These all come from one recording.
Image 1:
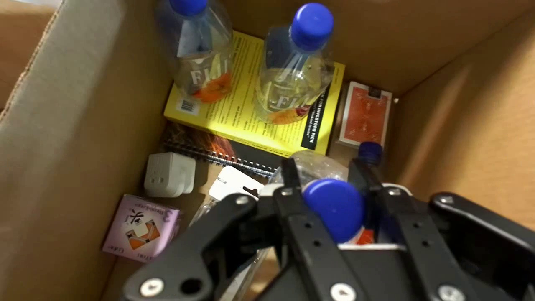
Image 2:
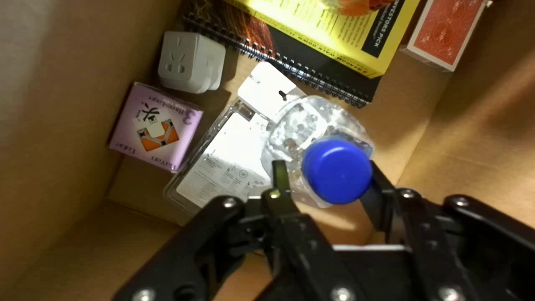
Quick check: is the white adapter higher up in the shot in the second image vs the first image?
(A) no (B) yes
(B)
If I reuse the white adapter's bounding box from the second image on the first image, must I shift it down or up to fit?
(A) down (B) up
(A)
